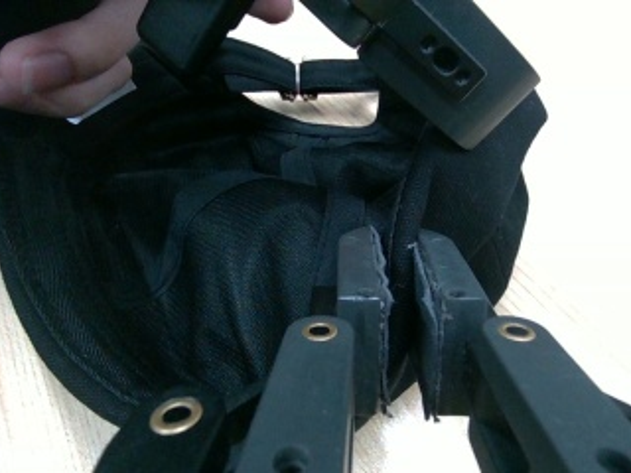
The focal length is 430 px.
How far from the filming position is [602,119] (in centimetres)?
25.1

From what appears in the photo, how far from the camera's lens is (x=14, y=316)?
6.61 inches

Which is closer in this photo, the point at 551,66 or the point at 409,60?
the point at 409,60

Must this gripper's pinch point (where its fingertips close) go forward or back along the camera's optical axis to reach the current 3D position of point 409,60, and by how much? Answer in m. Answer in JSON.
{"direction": "back", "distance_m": 0.039}

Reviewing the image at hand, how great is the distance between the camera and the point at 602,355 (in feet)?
0.503

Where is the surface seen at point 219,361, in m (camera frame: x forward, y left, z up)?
(0.121, 0.026, -0.035)

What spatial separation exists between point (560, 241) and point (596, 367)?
0.202 ft

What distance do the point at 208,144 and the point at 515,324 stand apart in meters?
0.185

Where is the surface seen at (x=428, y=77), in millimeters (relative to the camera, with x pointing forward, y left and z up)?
(74, -20, 28)

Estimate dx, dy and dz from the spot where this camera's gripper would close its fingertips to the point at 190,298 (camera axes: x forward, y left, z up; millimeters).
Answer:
(24, 57, -13)

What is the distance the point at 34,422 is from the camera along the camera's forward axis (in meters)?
0.143

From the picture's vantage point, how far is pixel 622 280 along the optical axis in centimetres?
17.4

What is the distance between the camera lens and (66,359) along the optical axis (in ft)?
0.362

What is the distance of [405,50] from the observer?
0.231ft

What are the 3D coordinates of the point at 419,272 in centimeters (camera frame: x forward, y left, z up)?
(8.6, -2.1, -0.7)

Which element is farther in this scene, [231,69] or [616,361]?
[231,69]

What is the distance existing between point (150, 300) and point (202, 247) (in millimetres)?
25

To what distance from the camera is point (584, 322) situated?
0.163 meters

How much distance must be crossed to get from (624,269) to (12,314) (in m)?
0.250

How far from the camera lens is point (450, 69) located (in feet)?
0.236

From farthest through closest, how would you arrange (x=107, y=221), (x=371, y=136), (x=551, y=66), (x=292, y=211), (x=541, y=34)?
1. (x=541, y=34)
2. (x=551, y=66)
3. (x=371, y=136)
4. (x=107, y=221)
5. (x=292, y=211)

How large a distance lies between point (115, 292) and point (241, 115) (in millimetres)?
118

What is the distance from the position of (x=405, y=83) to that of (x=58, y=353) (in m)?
0.104

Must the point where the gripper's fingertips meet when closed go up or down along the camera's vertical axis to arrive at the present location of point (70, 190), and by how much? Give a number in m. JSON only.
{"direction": "up", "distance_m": 0.025}

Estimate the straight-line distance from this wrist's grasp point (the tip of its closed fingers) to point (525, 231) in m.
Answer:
0.114

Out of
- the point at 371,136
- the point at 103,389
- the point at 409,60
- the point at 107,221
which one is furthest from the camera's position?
the point at 371,136

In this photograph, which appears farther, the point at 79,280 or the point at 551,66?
the point at 551,66
